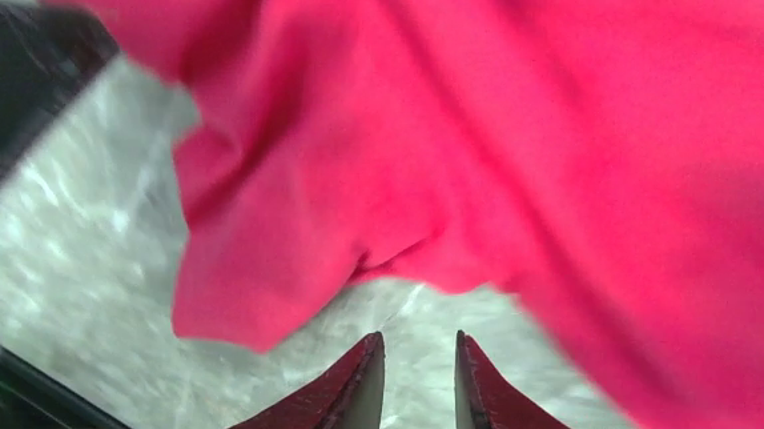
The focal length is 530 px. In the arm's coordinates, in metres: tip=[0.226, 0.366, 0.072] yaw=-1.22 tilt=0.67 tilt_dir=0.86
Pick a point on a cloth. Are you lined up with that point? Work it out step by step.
Cloth: pixel (614, 145)
Spot straight below the gripper: (472, 295)
Offset right in the picture ≈ 0.045 m
Offset up in the picture ≈ 0.054 m
Picture right, in the arm's axes = (cos(yaw), sin(yaw)) = (cos(-1.22), sin(-1.22)) = (0.344, -0.939)
Picture up, in the arm's axes = (-sin(yaw), cos(yaw)) = (0.939, 0.344)
Move = offset right * picture right + offset up * picture up = 0.045 * (0.344, -0.939) + 0.054 * (0.939, 0.344) = (0.066, -0.024) m
Target = tip + move = (0.226, 0.366) + (0.066, -0.024) = (0.292, 0.342) m
Length of the move = sqrt(0.066^2 + (-0.024)^2) = 0.070 m
Lined up (within 0.02 m)? 0.070 >= 0.02, so no
